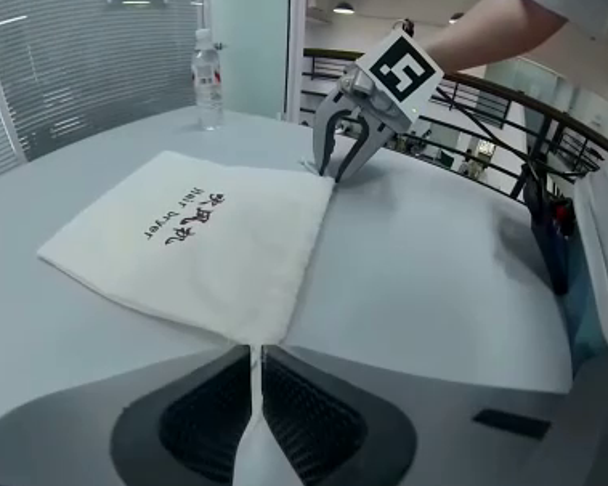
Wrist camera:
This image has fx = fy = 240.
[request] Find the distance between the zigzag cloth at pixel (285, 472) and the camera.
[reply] I don't see a zigzag cloth.
[request] Which one is more in the foreground, the bag at pixel (206, 243) or pixel (66, 342)?
[reply] pixel (66, 342)
